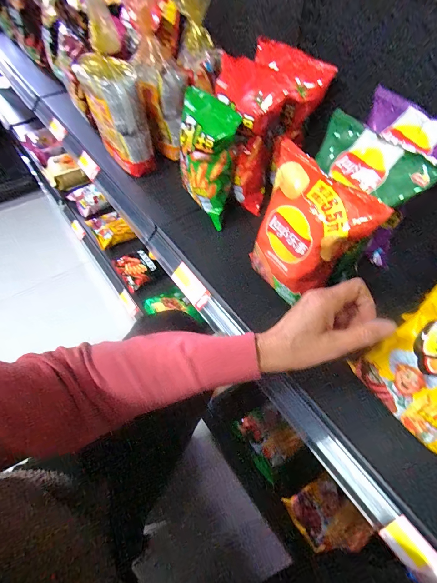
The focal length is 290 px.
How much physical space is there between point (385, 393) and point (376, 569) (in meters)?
0.27

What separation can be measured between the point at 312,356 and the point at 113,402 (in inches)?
8.72

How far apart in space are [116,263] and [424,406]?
818 mm

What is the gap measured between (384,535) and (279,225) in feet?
1.31

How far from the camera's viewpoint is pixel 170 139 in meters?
0.67

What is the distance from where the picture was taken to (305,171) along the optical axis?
376 mm

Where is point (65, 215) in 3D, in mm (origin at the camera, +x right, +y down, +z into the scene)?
(-574, -280, 1143)

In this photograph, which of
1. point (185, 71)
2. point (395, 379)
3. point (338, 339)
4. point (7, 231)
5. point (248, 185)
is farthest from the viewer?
point (7, 231)

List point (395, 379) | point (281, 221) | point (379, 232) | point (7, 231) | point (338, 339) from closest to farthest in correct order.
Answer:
1. point (338, 339)
2. point (395, 379)
3. point (281, 221)
4. point (379, 232)
5. point (7, 231)

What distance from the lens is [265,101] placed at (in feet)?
1.58

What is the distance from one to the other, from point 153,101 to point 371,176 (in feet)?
1.49

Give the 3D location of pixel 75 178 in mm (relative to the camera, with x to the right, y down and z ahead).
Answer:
(-512, -402, 1101)

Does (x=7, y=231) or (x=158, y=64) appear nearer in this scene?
(x=158, y=64)

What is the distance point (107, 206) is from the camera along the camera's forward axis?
1.07 m

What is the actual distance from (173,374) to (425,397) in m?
0.28

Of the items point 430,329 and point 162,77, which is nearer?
point 430,329

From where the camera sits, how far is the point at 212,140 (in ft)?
1.56

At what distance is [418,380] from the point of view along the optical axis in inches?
12.31

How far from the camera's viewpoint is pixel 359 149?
1.313ft

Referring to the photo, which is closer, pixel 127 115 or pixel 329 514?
pixel 329 514

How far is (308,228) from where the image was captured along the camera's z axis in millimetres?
373

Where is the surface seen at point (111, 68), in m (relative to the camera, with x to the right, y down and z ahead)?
(-0.194, -0.403, 0.566)

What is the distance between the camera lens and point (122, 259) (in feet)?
2.94
